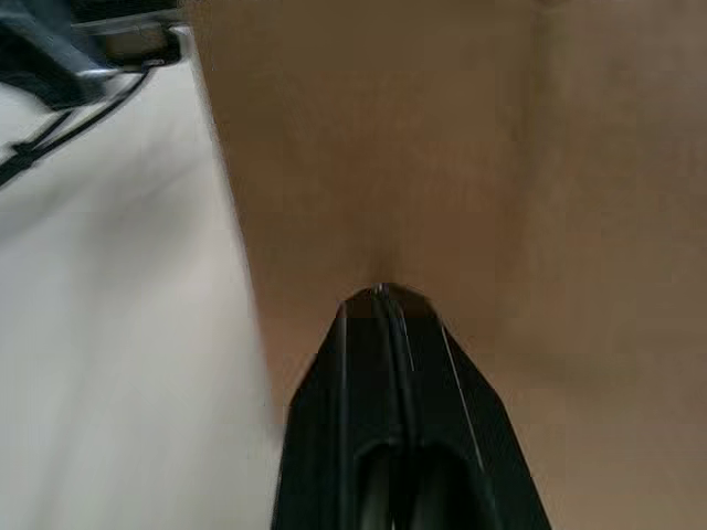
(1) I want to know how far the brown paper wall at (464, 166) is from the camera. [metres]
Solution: 0.080 m
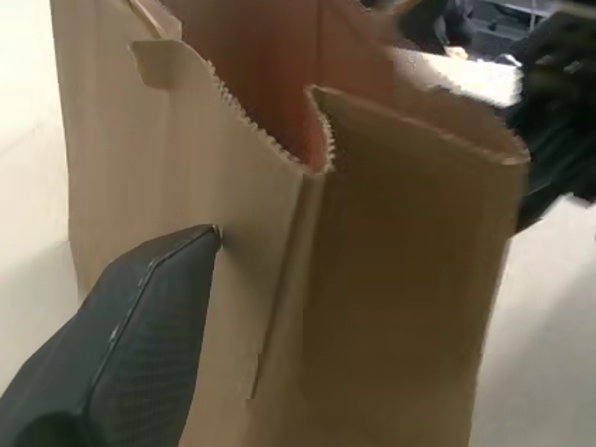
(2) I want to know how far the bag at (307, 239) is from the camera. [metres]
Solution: 0.089 m
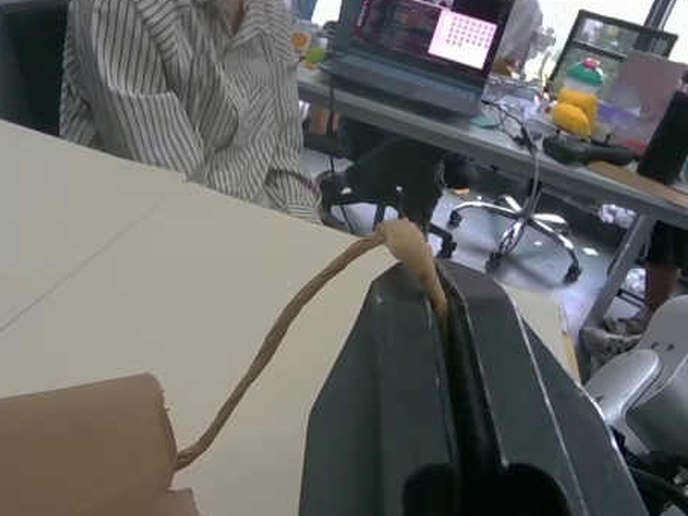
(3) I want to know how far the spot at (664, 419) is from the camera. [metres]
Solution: 0.278 m
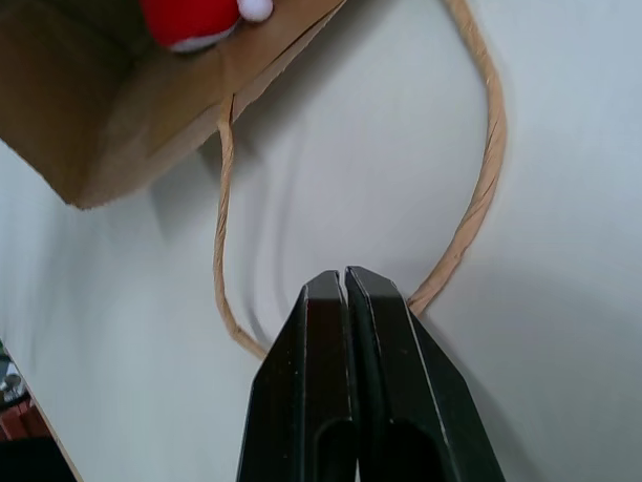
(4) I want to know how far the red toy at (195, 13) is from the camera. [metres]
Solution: 0.150 m
